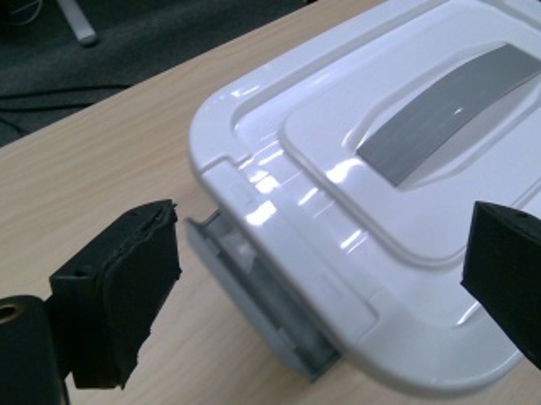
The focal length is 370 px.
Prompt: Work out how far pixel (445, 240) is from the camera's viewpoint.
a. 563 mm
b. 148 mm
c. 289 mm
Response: b. 148 mm

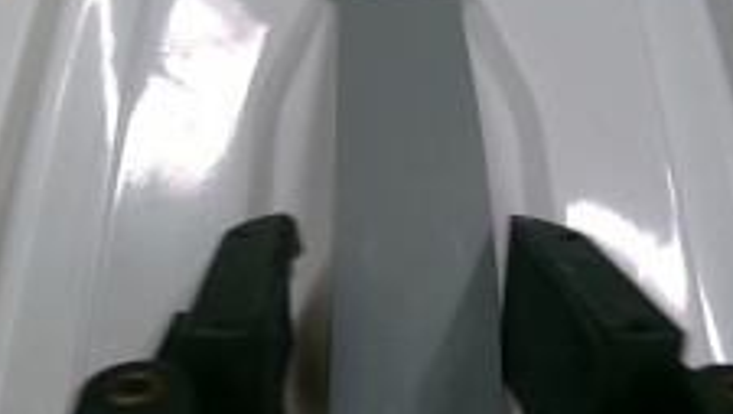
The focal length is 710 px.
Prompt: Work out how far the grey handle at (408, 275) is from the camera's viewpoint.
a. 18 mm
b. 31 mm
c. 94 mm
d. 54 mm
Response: c. 94 mm

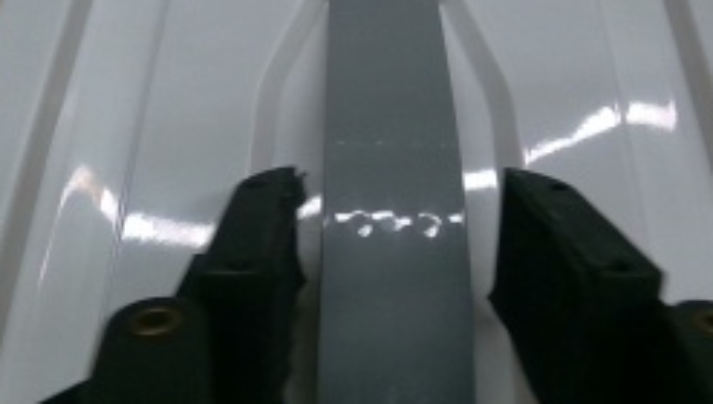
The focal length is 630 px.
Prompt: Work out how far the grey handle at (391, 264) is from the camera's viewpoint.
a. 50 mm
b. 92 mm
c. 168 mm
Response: b. 92 mm

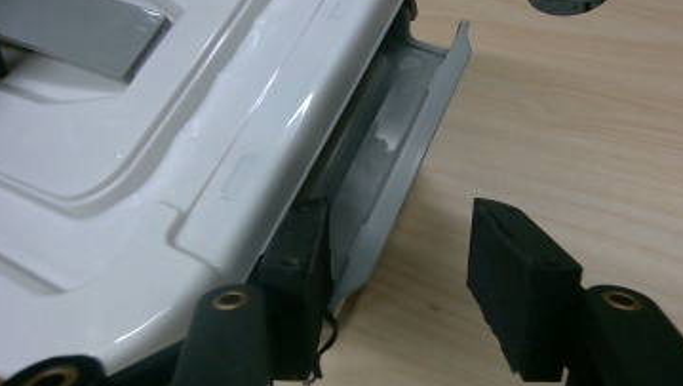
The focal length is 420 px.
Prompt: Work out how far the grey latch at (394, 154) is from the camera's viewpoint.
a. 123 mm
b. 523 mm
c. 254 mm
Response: a. 123 mm

